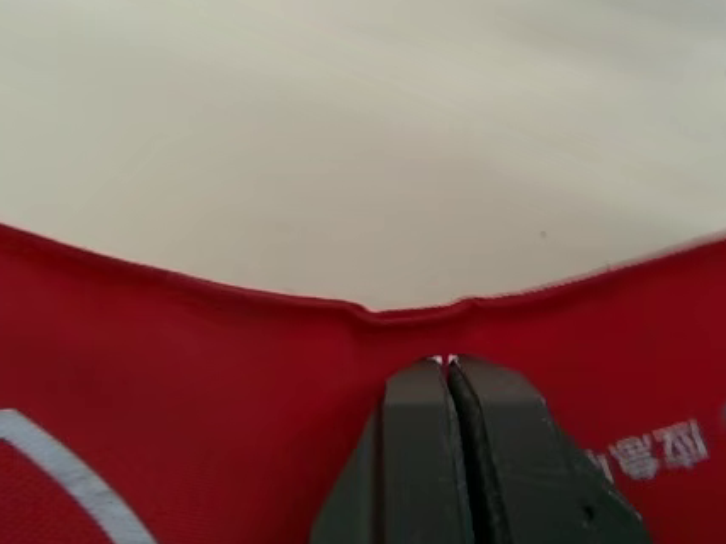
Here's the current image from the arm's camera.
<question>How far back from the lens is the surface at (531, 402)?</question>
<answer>Around 73mm.</answer>
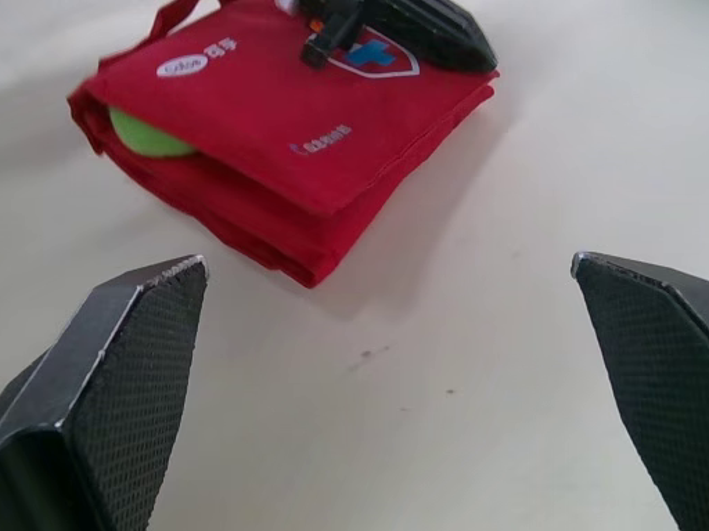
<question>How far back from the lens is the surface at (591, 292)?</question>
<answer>Around 99mm.</answer>
